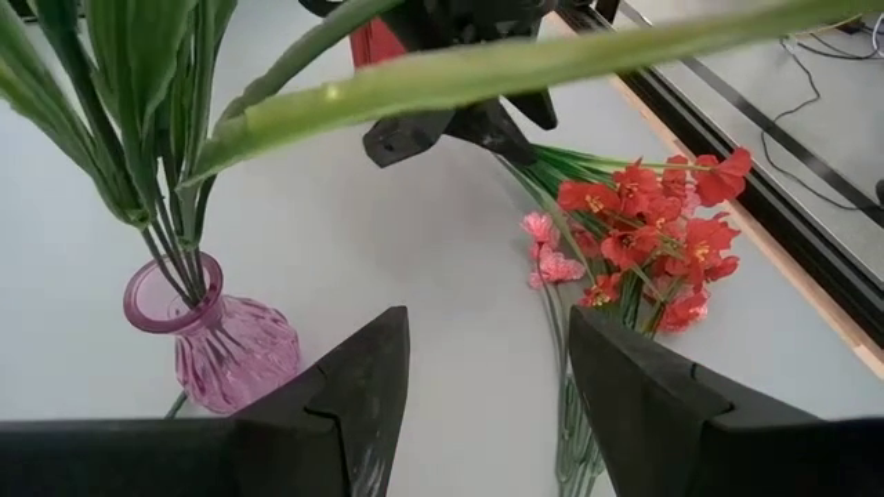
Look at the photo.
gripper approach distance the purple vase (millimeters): 85
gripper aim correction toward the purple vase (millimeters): 111 to the left / 63 down
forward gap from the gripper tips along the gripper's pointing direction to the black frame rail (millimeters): 191
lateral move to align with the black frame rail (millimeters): 253 to the right
